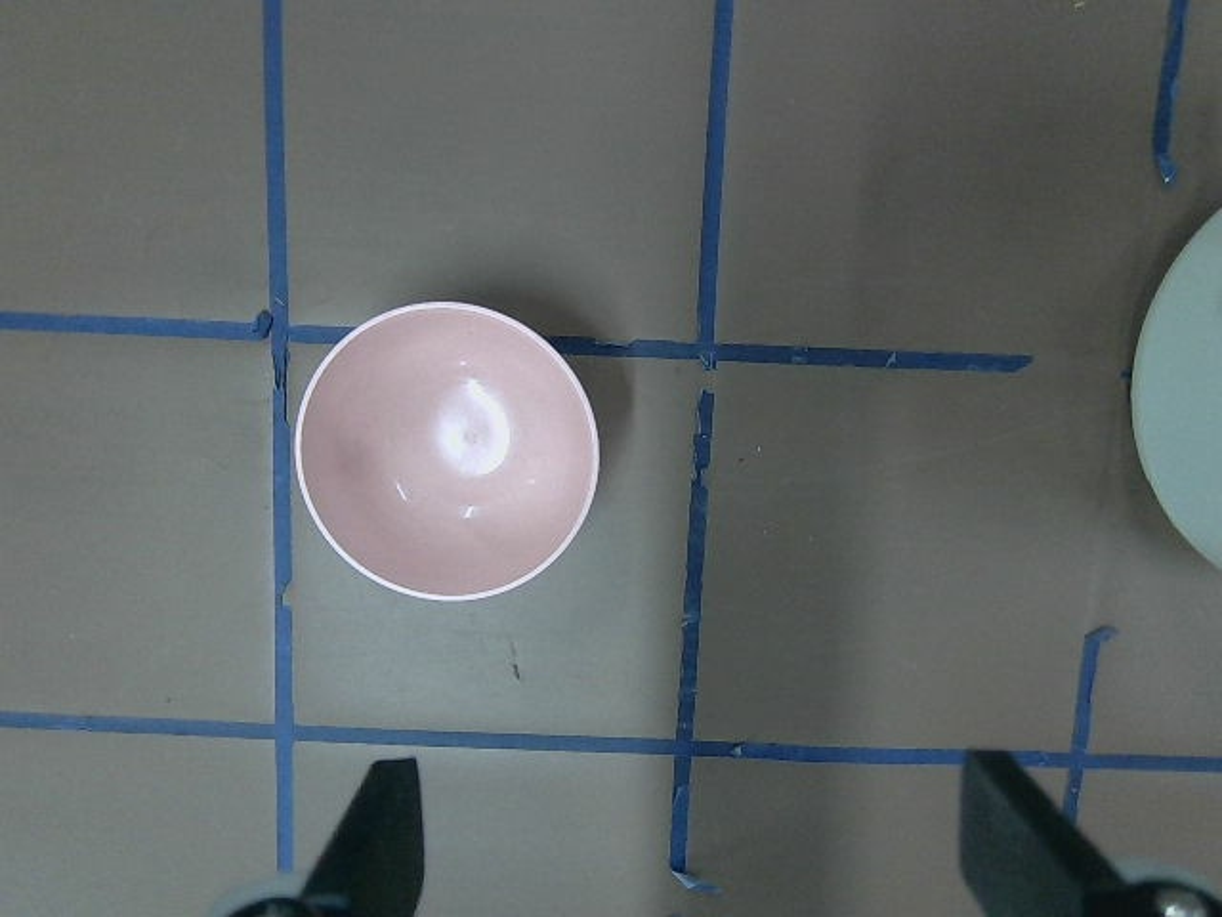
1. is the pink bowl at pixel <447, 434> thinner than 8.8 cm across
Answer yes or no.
No
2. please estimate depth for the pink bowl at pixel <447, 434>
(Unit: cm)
Approximately 49.6 cm.
